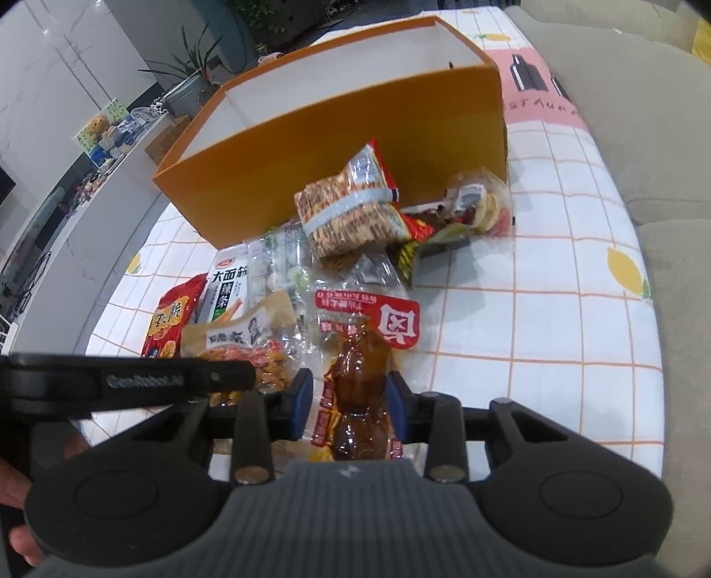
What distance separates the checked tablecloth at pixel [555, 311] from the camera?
188 mm

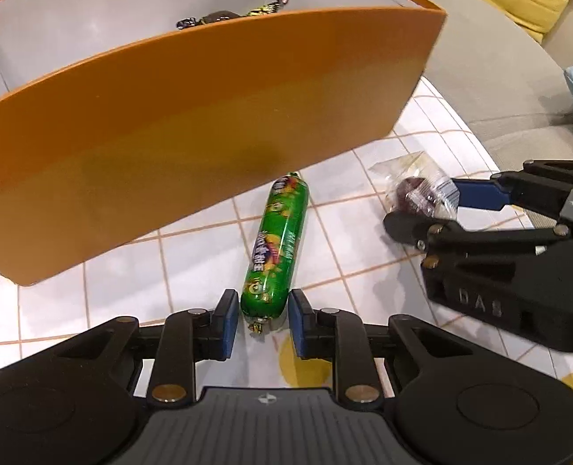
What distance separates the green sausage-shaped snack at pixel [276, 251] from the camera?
159 mm

